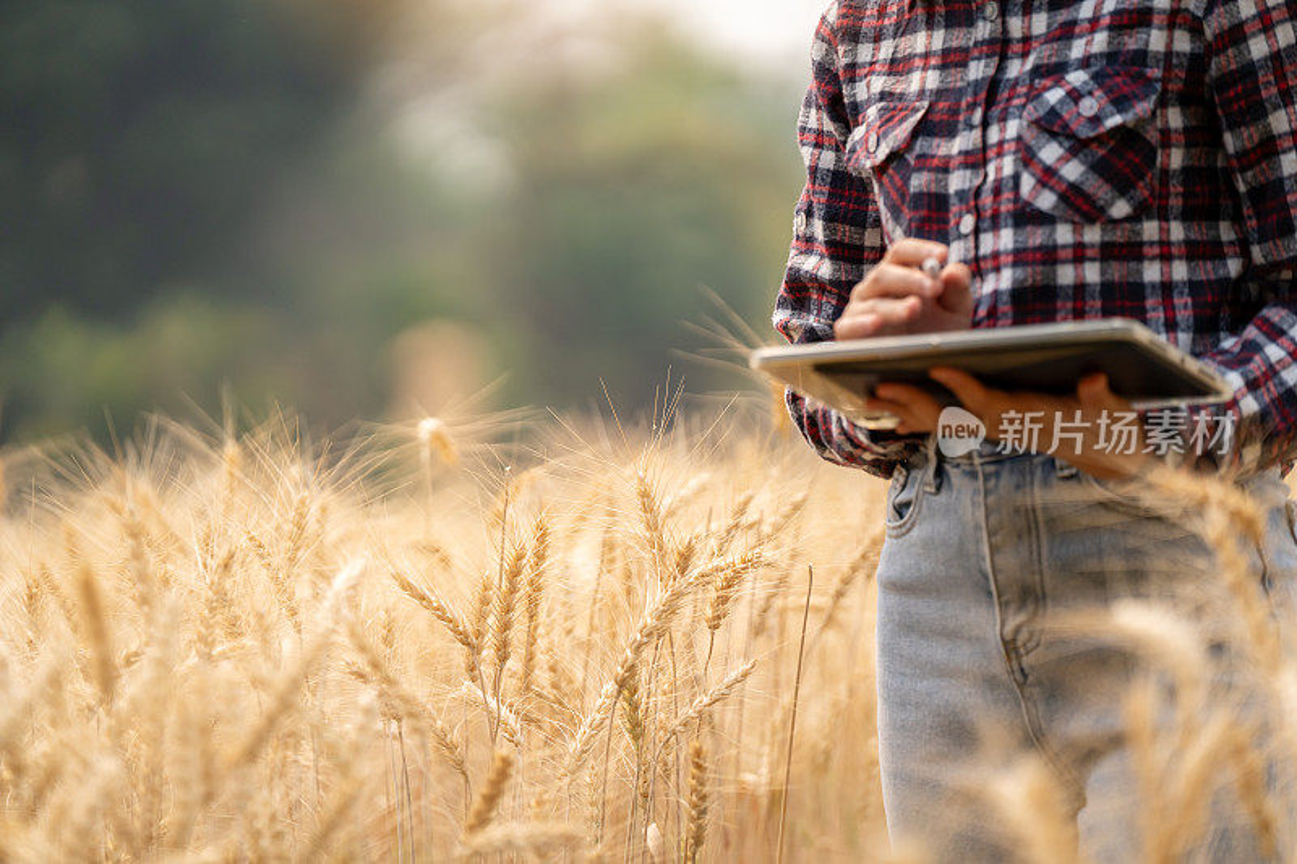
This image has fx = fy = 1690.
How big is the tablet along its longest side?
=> 28.6cm
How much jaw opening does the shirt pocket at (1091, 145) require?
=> 11.4cm
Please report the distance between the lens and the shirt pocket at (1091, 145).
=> 119.5cm
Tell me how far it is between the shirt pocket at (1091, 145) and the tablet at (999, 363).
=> 24.3cm
